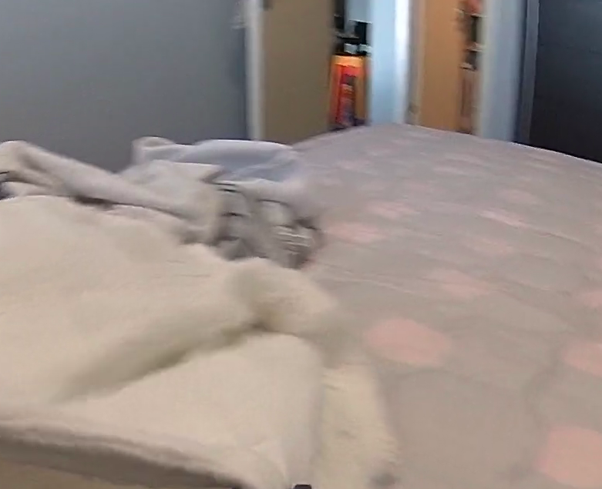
Range to the point at (x=504, y=108), in feet? Return JSON.
Answer:
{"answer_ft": 7.8}
Range to the point at (x=428, y=297), in feet? Return JSON.
Answer:
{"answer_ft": 1.9}
Range to the point at (x=185, y=126), in feet? Return JSON.
Answer:
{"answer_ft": 6.7}
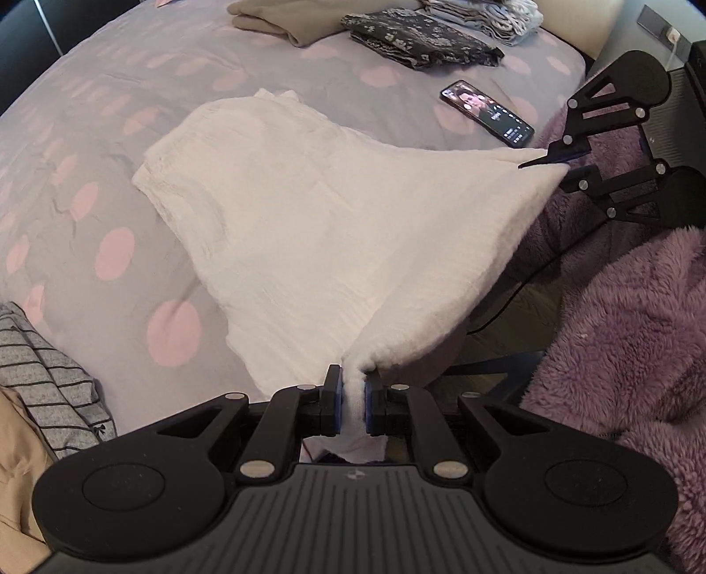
Range to the point at (x=197, y=402), in feet? Return JSON.
Answer:
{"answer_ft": 0.9}
Range to the point at (x=209, y=379), in feet? Return JSON.
Answer:
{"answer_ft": 1.0}
Range to the point at (x=218, y=447), in feet? Return JSON.
Answer:
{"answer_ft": 0.2}
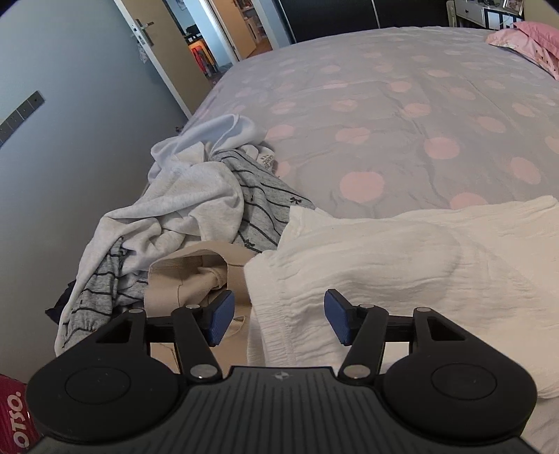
Range to the point at (x=188, y=109), in feet? Return JSON.
Answer:
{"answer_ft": 5.8}
Range to the point at (x=498, y=217), in feet? Return JSON.
Answer:
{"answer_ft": 0.9}
Range to the point at (x=249, y=10), in feet? Return JSON.
Answer:
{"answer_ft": 9.9}
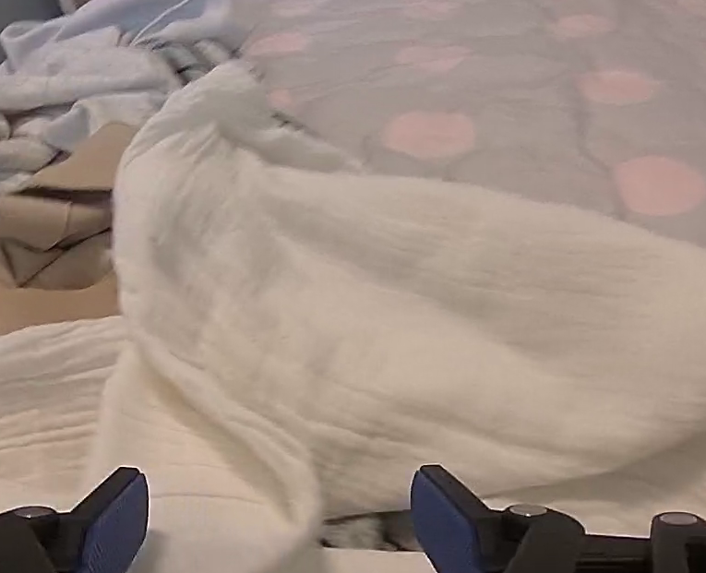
Range to the point at (x=52, y=317), in feet? Return JSON.
Answer:
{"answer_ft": 1.0}
Range to the point at (x=344, y=46), in feet? Return JSON.
Answer:
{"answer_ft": 2.3}
Range to the point at (x=140, y=92), in feet? Return JSON.
Answer:
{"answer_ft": 1.5}
